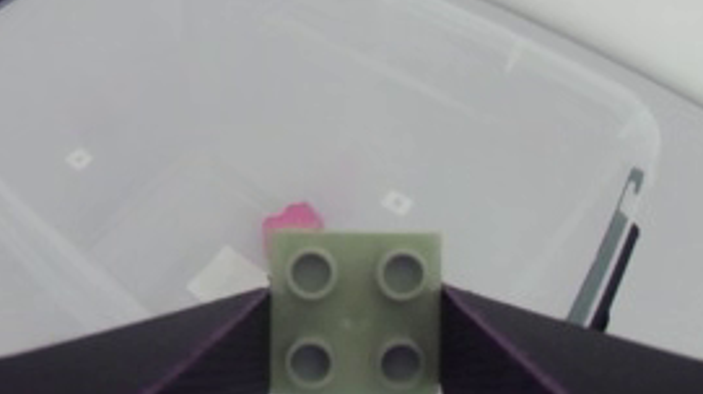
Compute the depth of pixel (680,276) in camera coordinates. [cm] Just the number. 37.3
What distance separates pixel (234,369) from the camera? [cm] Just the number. 7.8
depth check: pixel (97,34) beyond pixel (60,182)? no
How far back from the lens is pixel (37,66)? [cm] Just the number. 26.9
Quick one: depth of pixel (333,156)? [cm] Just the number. 34.3
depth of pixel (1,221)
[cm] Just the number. 17.2
